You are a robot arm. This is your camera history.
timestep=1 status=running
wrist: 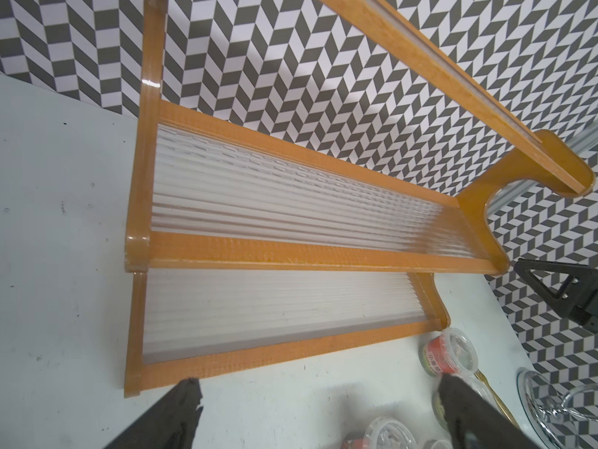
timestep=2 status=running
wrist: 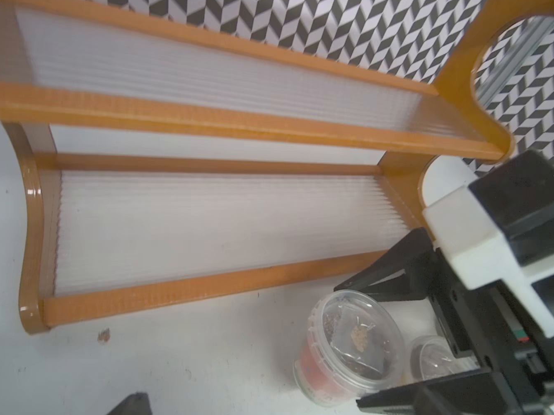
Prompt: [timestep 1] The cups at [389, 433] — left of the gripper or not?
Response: no

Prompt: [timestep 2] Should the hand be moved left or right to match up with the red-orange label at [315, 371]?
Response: right

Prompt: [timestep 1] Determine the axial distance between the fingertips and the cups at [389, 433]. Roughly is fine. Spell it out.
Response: nine centimetres

